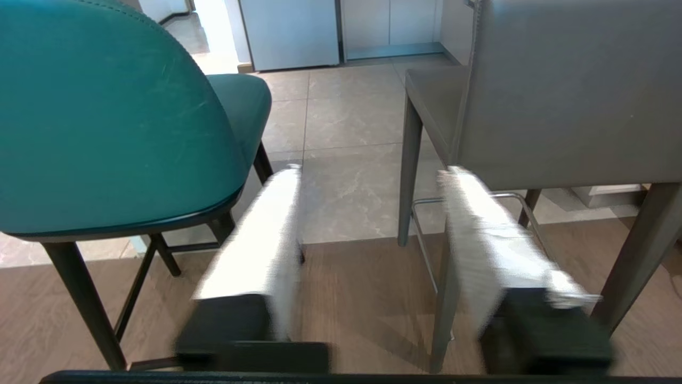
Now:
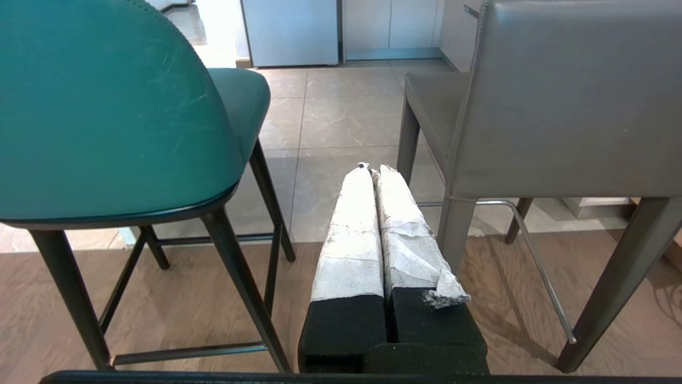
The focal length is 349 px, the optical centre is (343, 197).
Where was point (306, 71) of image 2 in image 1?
[307, 73]
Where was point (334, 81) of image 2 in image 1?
[336, 81]
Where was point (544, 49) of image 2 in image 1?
[542, 38]
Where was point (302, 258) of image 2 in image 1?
[311, 259]
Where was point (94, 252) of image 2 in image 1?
[107, 261]
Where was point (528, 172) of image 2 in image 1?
[533, 163]
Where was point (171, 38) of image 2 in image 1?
[169, 47]
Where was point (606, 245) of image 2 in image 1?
[618, 233]
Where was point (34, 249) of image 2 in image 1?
[48, 262]
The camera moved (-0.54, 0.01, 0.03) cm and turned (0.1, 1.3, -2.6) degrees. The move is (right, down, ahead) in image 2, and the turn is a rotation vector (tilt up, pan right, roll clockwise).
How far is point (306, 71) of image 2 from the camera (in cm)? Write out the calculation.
In image 1: (307, 73)
Lens distortion: small
With the camera's turn undone = (307, 73) rotated by (-0.1, -1.3, 2.6) degrees = (305, 72)
Disparity in x = 305 − 306 = -1 px, too small to triangulate
Depth ≈ 242.0 cm
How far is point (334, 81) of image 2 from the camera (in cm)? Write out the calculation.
In image 1: (336, 81)
Lens distortion: small
With the camera's turn undone = (336, 81) rotated by (-0.1, -1.3, 2.6) degrees = (333, 81)
Disparity in x = 333 − 334 = -1 px, too small to triangulate
Depth ≈ 227.9 cm
